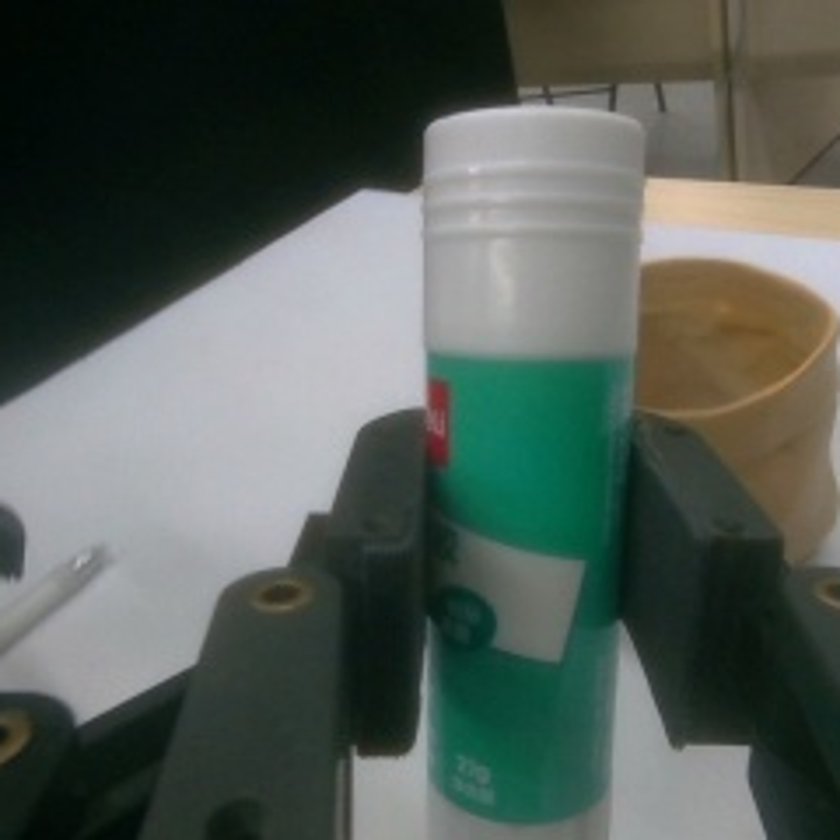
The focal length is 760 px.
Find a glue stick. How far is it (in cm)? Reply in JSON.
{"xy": [533, 180], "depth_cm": 7.6}
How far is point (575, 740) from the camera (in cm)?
8.9
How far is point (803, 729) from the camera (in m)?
0.064
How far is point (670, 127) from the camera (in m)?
2.233
